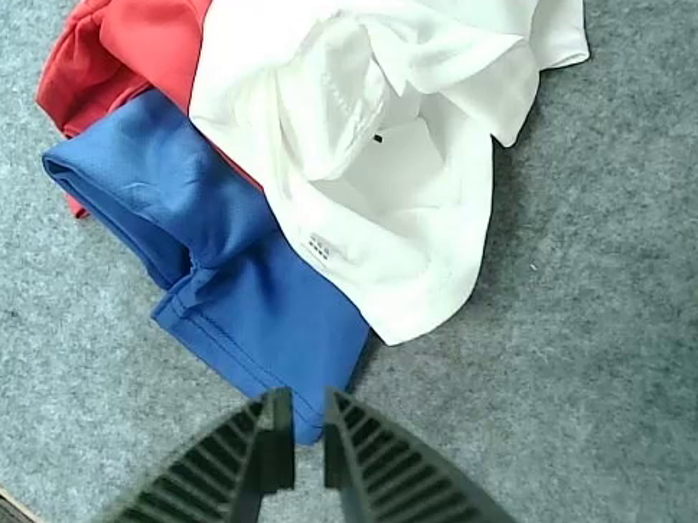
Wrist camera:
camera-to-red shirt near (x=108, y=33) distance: 11 inches.
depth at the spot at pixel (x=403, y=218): 10 inches.
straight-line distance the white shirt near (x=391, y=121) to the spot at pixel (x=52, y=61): 6 inches.
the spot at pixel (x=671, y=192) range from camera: 11 inches.
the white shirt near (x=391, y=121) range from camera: 10 inches.
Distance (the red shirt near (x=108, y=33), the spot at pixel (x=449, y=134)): 6 inches.
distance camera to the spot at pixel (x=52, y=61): 11 inches.
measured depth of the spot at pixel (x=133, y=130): 11 inches.
